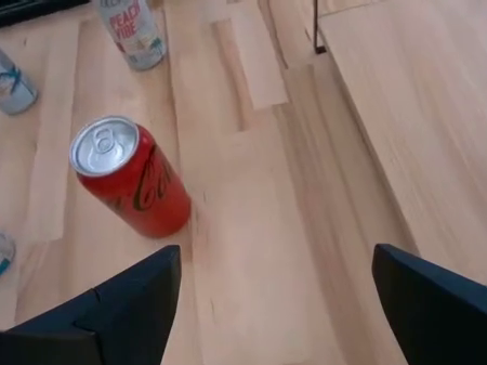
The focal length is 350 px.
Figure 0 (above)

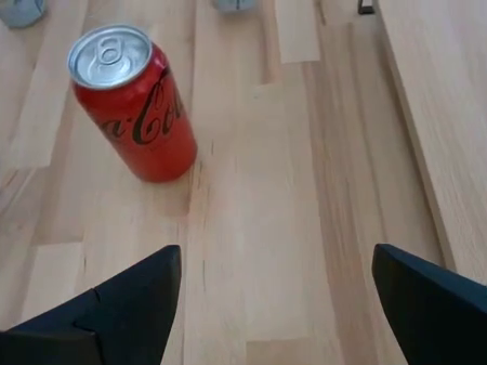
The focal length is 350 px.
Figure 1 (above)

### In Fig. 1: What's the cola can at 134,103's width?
I'd estimate 0.060 metres.

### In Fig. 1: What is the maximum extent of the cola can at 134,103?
Around 0.128 metres long.

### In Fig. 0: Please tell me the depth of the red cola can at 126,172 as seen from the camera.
0.253 metres from the camera.

